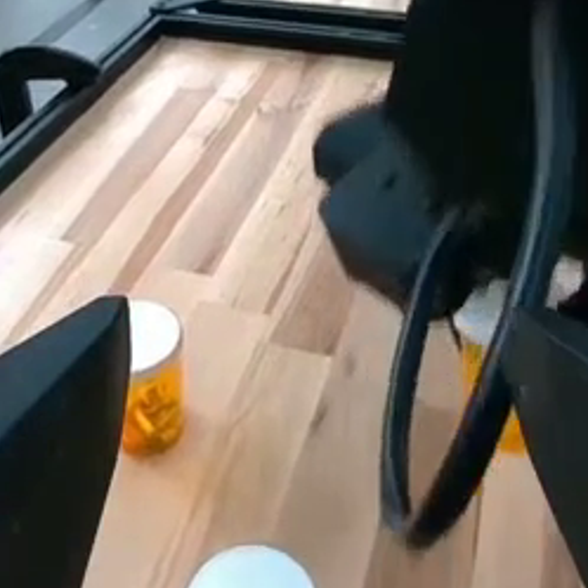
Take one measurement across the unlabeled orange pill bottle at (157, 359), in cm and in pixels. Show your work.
Actual size ≈ 7.6 cm
Edges: (151, 453), (161, 305)
Size in pixels = sqrt((161 - 151)^2 + (453 - 305)^2) = 148 px
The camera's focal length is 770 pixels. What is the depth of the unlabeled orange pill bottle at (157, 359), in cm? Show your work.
Distance from the camera = focal length * actual size / size in pixels = 770 * 7.6 / 148 = 39.5 cm
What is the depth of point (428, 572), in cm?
32.5
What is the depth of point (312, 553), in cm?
33.4
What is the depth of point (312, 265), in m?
0.49
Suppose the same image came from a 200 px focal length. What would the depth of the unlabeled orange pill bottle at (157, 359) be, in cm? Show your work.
Distance from the camera = focal length * actual size / size in pixels = 200 * 7.6 / 148 = 10.3 cm
